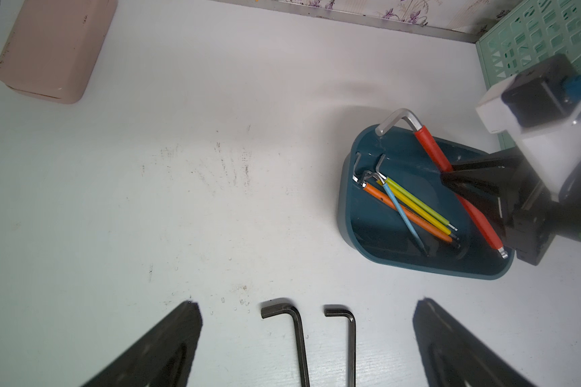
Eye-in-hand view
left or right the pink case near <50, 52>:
left
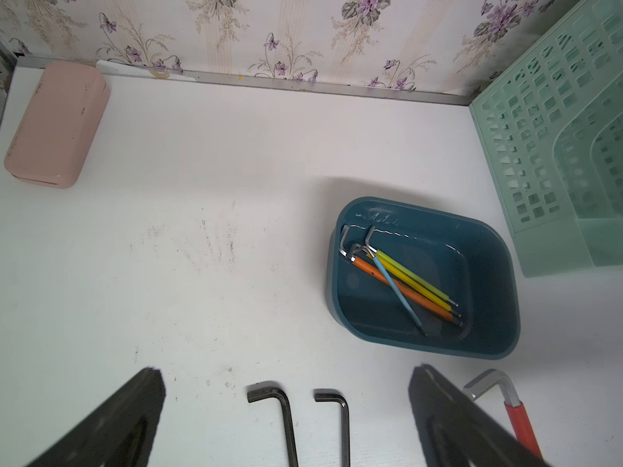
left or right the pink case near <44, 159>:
left
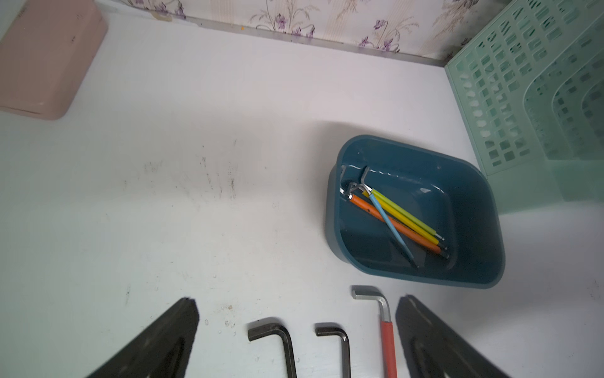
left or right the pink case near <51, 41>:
left
